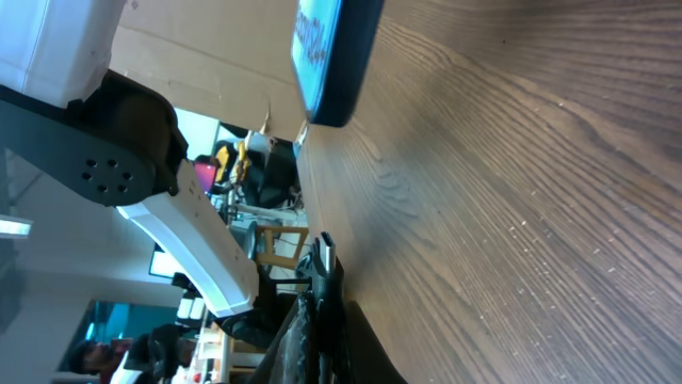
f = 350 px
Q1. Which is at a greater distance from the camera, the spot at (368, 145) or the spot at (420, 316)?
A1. the spot at (368, 145)

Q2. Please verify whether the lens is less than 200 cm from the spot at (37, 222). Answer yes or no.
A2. no

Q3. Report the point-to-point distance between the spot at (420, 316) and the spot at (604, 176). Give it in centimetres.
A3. 20.0 cm

